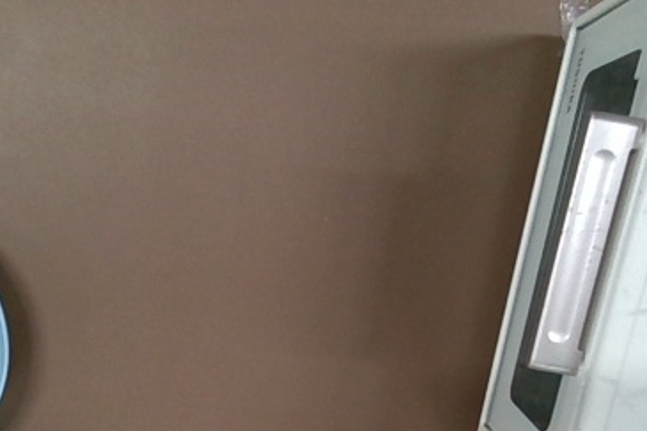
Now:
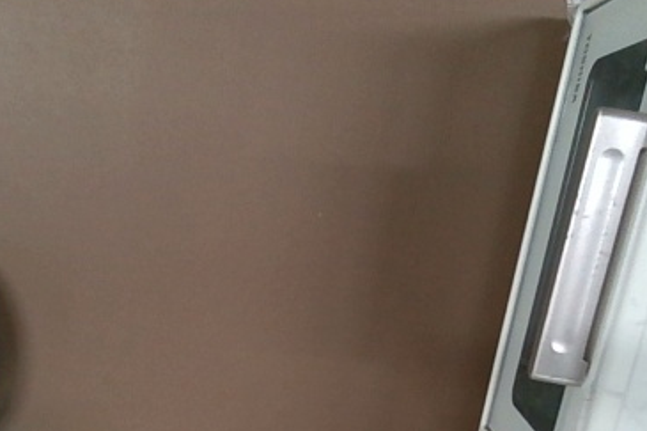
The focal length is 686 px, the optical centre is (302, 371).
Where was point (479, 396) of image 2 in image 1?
[478, 396]
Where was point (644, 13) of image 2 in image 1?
[633, 27]
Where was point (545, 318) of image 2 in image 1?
[542, 310]
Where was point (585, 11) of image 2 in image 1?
[579, 28]
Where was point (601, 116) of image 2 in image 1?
[594, 119]
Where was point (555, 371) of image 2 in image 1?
[552, 360]
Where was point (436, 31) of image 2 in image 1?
[438, 46]
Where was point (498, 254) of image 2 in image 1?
[497, 259]
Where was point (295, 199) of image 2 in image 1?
[302, 204]
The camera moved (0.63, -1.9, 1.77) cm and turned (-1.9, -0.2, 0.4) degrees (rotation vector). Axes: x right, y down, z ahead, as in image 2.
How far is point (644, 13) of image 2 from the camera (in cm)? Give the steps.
In image 1: (633, 27)
Lens distortion: small
Without the rotation = (633, 27) rotated by (1.9, 0.2, -0.4) degrees = (639, -5)
Disparity in y = -5 - 13 = -18 px
Pixels from centre = -5 - 371 = -376 px
Depth = (focal length · move down - pixels from centre · move ahead) / disparity = (686 · (-1.9) - (-376) · 1.77) / (-18) = (-1303.4 - (-665.52)) / (-18) = -637.88 / (-18) = 35.4 cm
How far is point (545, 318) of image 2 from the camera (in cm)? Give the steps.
In image 1: (542, 310)
Lens distortion: small
Without the rotation = (542, 310) rotated by (1.9, 0.2, -0.4) degrees = (545, 285)
Disparity in y = 285 - 318 = -33 px
Pixels from centre = 285 - 371 = -86 px
Depth = (focal length · move down - pixels from centre · move ahead) / disparity = (686 · (-1.9) - (-86) · 1.77) / (-33) = (-1303.4 - (-152.22)) / (-33) = -1151.18 / (-33) = 34.9 cm
